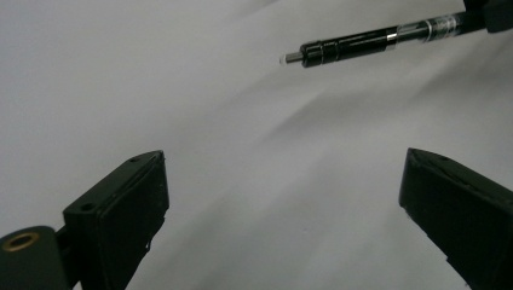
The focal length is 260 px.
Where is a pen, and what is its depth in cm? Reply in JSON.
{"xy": [320, 52], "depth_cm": 12.9}
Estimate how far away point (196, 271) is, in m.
0.115
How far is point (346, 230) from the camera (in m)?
0.125
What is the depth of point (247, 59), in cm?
19.0
